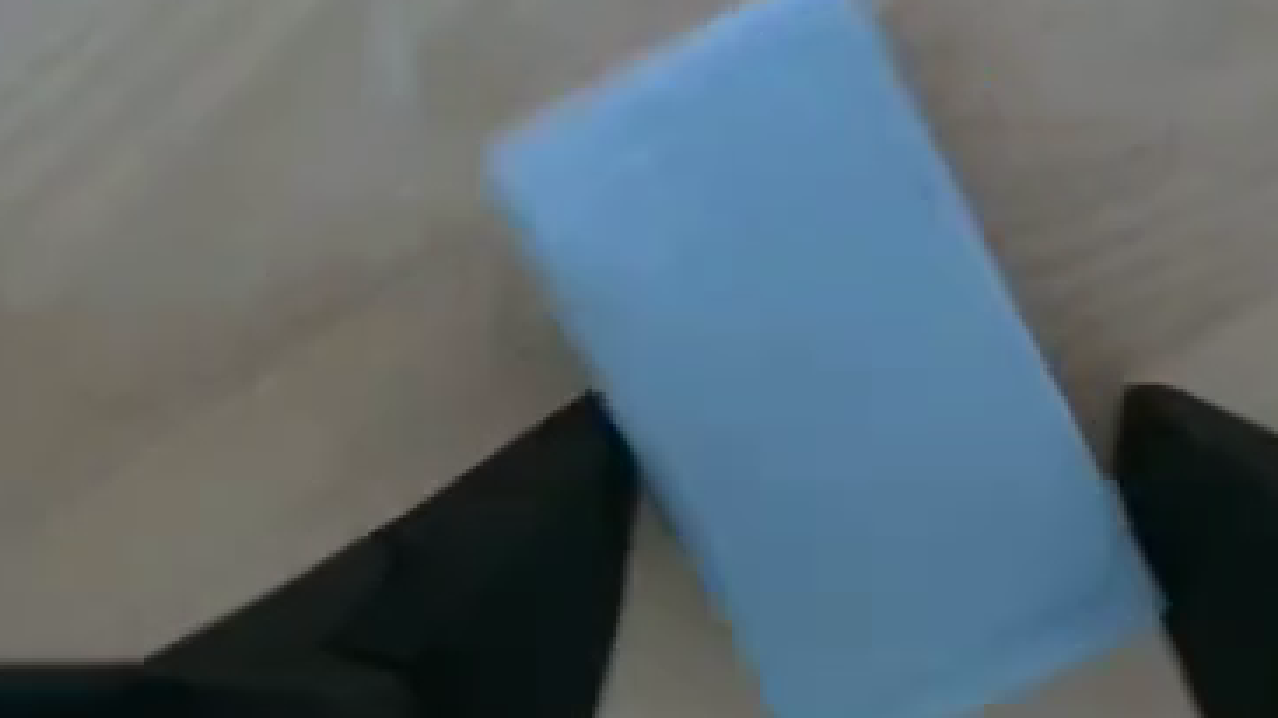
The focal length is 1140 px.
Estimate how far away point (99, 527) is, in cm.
11.7
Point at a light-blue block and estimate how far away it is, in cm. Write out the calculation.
Location: (733, 197)
Edges: (657, 52), (985, 703)
Size in the image = sqrt((985 - 657)^2 + (703 - 52)^2) = 729 px
Actual size ≈ 6.2 cm
Distance from the camera = focal length * actual size / size in the image = 1140 * 6.2 / 729 = 9.7 cm
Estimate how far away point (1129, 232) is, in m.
0.109
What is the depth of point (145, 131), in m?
0.113
